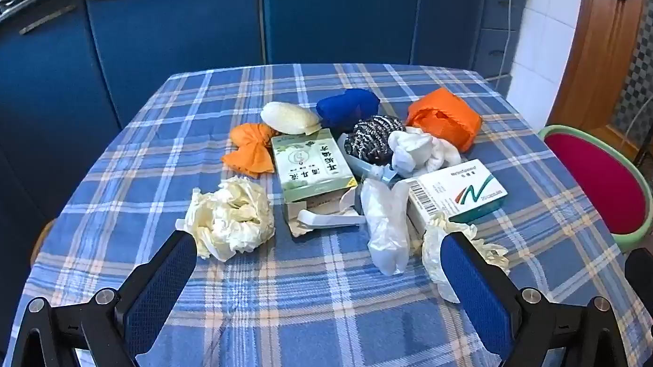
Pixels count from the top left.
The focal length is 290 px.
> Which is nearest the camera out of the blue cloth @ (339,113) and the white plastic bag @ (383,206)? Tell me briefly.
the white plastic bag
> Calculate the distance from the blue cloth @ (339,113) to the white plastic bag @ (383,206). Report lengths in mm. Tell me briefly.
Close to 126 millimeters.
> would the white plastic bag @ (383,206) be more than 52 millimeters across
no
